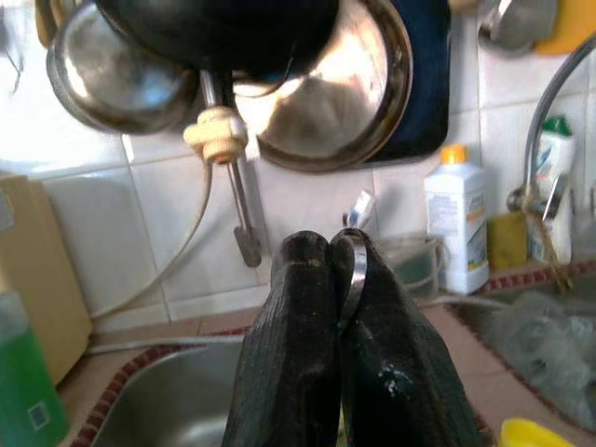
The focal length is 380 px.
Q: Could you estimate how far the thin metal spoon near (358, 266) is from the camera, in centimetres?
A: ~7.5cm
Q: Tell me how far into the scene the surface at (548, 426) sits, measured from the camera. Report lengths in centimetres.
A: ~33.4cm
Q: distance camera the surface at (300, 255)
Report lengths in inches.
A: ~3.3in
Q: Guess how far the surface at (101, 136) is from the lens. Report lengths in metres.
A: ~0.567m
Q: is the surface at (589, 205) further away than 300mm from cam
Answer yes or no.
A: yes
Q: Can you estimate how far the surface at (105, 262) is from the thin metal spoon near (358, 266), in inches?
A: ~24.6in
